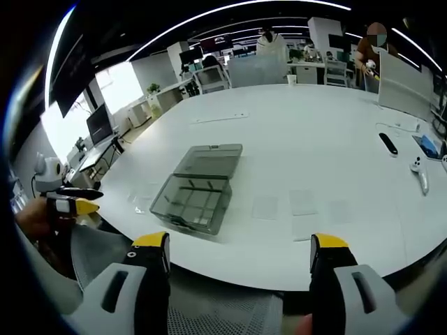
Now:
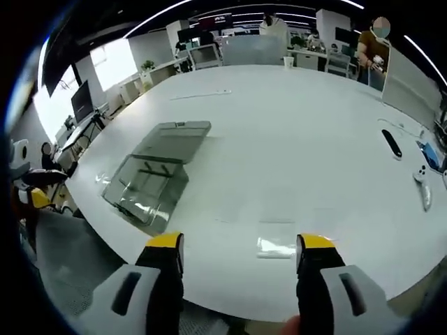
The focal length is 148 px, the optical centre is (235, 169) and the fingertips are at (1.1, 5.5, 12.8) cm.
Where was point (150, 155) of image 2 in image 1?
[192, 174]
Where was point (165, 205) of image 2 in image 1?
[217, 214]
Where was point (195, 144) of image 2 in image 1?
[233, 163]
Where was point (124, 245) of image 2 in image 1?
[179, 251]
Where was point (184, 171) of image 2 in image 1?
[229, 185]
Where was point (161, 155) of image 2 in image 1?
[204, 174]
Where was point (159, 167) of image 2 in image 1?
[205, 183]
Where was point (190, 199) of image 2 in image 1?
[235, 207]
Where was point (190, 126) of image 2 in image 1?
[224, 148]
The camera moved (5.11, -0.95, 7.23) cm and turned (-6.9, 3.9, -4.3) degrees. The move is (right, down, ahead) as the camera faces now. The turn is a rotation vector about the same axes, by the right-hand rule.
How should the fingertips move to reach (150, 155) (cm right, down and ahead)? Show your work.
In image 1: (192, 174)
Lens distortion: too large to triangulate
Estimated depth ≈ 27.3 cm
Right of the camera ≈ -17.9 cm
Down from the camera ≈ -2.9 cm
From the fingertips = (right, down, depth) - fingertips = (-17.9, -2.9, 27.3) - (1.1, 5.5, 12.8) = (-19.0, -8.4, 14.5) cm
Would closing now pinch that exact spot? no
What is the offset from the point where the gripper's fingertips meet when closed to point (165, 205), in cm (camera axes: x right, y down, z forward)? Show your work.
In image 1: (217, 214)
Lens distortion: too large to triangulate
Estimated depth ≈ 19.5 cm
Right of the camera ≈ -10.3 cm
Down from the camera ≈ 5.3 cm
From the fingertips = (right, down, depth) - fingertips = (-10.3, 5.3, 19.5) - (1.1, 5.5, 12.8) = (-11.4, -0.2, 6.7) cm
Would closing now pinch that exact spot? no
